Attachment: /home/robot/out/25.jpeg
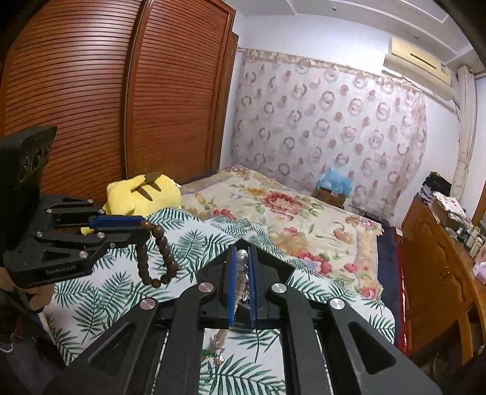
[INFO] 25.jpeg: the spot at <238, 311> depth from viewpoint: 10.1 inches
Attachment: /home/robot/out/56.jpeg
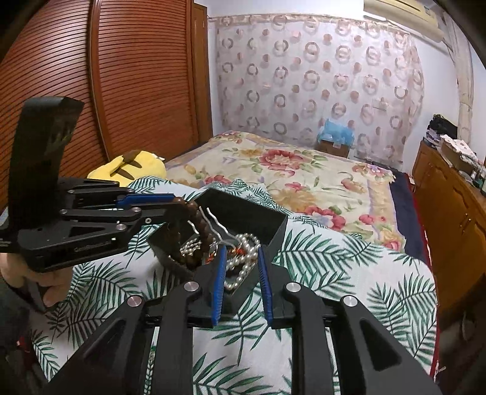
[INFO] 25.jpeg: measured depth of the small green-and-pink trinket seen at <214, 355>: 8.3 inches
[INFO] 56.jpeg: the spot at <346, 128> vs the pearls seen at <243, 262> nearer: the pearls seen at <243, 262>
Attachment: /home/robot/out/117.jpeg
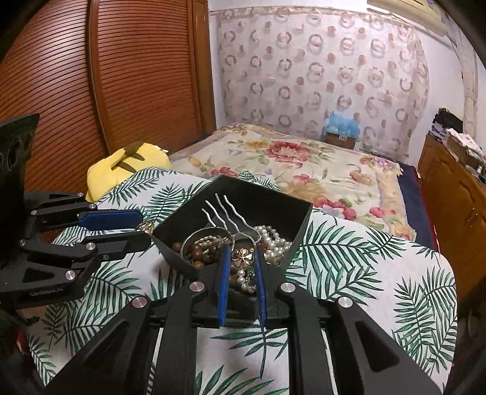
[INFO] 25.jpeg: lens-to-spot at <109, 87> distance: 22.6 inches
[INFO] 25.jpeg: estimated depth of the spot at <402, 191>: 58.6 inches
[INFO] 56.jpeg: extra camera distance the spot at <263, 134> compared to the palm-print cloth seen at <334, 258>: 72.7 inches
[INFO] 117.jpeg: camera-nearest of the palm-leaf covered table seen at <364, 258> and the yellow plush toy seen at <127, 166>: the palm-leaf covered table
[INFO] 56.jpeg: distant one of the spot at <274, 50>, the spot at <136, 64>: the spot at <274, 50>
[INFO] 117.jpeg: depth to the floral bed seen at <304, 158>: 40.3 inches
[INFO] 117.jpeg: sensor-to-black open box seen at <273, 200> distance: 8.7 inches
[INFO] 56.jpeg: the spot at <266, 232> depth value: 9.9 inches
